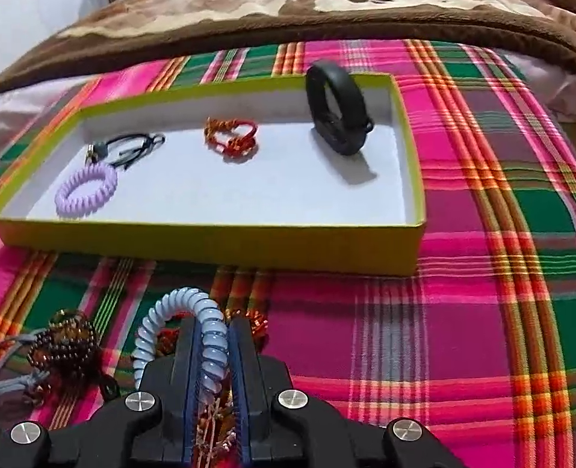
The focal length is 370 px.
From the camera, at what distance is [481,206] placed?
0.192 m

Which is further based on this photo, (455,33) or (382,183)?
(455,33)

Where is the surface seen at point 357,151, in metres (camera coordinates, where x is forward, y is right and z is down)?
(0.236, 0.047, -0.053)

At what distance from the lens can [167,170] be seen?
24.8cm

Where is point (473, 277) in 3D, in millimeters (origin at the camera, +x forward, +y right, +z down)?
(165, 92, 20)

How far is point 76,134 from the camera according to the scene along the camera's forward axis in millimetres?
294

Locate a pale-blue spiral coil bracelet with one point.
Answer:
(213, 345)

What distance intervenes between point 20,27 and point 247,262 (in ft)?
6.466

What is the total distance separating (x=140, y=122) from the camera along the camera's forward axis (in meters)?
0.294

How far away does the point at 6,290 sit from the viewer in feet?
0.622

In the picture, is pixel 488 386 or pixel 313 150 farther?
pixel 313 150

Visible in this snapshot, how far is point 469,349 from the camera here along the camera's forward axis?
0.142 m

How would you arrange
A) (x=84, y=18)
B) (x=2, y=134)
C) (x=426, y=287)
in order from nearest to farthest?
(x=426, y=287) < (x=2, y=134) < (x=84, y=18)

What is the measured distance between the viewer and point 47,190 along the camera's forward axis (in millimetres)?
261

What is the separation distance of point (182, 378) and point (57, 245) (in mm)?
172

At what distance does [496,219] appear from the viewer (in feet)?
0.605

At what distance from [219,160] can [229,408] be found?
16.7 centimetres

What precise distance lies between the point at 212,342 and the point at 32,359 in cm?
9.6
